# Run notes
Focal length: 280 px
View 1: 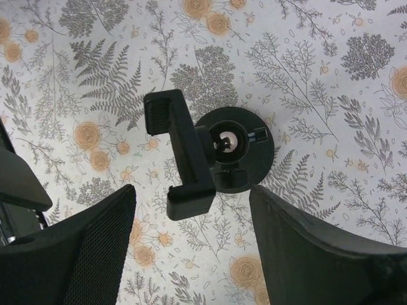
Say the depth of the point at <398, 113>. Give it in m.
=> I'd estimate 0.348m.
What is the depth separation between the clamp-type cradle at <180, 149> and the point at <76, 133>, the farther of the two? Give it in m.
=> About 0.239m further away.
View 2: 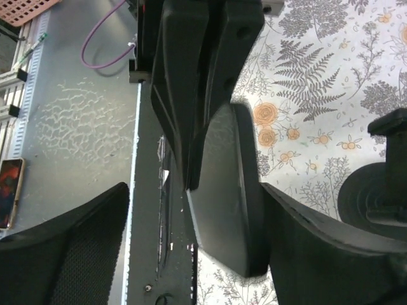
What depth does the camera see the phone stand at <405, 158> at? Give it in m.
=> It's about 0.183m away.
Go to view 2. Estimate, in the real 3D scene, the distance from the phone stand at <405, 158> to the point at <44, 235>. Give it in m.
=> The distance is about 0.208m.
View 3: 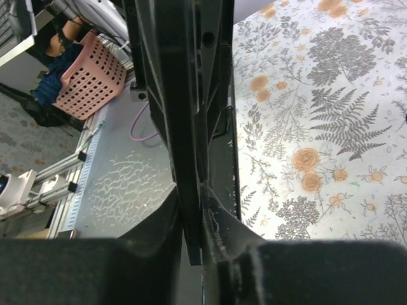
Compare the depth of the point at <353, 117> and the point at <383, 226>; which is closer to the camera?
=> The point at <383, 226> is in front.
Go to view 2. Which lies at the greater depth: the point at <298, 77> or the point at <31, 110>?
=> The point at <31, 110>, it's more distant.
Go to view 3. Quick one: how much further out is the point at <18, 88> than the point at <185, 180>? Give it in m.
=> 2.015m farther.
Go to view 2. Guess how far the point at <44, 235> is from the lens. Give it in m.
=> About 0.077m.
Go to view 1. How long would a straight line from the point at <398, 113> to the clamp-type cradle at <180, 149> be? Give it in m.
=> roughly 0.327m
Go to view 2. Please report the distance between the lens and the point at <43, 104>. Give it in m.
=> The depth is 0.676m.
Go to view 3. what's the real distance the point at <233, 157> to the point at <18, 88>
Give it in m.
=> approx 2.264m
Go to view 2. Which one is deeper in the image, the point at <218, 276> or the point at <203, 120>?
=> It would be the point at <218, 276>.
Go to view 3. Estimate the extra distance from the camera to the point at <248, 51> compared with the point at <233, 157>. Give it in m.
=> The point at <248, 51> sits 0.135m further back.
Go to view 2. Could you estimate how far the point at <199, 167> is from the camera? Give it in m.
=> The point at <199, 167> sits about 0.186m away.
